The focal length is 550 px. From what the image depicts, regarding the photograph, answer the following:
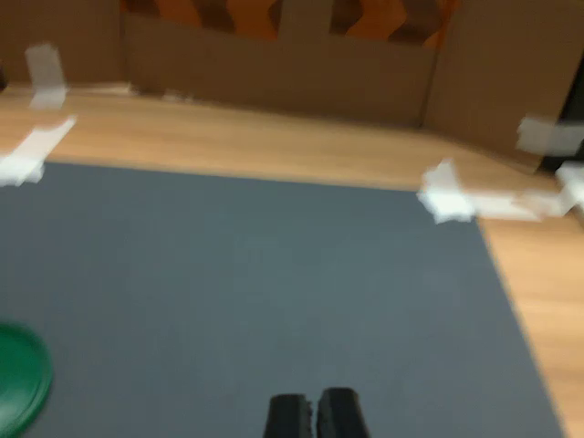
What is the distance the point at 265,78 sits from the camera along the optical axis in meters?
0.564

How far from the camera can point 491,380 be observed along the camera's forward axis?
0.325 metres

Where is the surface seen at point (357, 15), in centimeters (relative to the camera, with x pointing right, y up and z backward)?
(5.9, 19.1, -52.0)

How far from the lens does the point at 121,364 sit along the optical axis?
1.034 ft

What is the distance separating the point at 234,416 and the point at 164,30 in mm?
395

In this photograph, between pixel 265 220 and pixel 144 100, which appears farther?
pixel 144 100

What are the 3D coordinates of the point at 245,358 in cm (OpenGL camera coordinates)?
(-2.8, -8.1, -32.4)

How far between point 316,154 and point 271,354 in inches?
9.42

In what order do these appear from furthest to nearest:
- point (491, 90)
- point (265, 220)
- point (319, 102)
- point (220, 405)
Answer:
1. point (319, 102)
2. point (491, 90)
3. point (265, 220)
4. point (220, 405)

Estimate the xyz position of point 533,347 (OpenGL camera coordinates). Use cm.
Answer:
(14.9, -7.9, -34.8)

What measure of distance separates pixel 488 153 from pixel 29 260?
1.357ft

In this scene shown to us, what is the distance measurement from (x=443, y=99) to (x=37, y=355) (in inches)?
16.70

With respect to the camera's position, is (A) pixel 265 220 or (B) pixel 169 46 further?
(B) pixel 169 46

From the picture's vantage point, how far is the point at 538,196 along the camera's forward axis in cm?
48.6

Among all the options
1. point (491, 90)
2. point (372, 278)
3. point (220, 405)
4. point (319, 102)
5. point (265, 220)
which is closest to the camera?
point (220, 405)

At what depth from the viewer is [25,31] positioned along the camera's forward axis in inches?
21.00

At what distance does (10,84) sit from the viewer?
0.564 metres

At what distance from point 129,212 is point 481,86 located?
33.7cm

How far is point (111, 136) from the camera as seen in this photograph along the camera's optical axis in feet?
1.691

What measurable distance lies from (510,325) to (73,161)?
14.45 inches

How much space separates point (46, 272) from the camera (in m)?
0.368

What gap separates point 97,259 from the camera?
0.382 meters

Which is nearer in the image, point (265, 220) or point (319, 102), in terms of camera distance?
point (265, 220)
